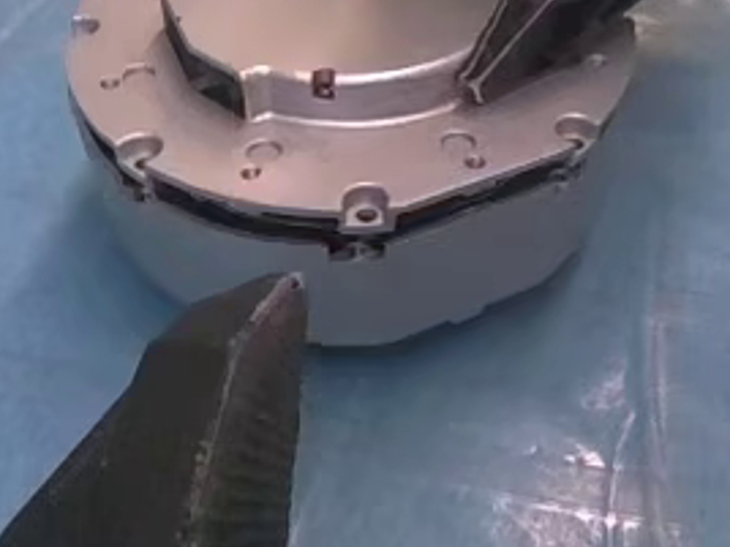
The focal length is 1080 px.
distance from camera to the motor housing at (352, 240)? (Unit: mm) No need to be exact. Approx. 150 millimeters.
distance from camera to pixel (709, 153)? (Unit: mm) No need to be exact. Approx. 203 millimeters.
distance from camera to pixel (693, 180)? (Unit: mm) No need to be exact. Approx. 198 millimeters.
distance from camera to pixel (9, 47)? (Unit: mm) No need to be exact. Approx. 225 millimeters.
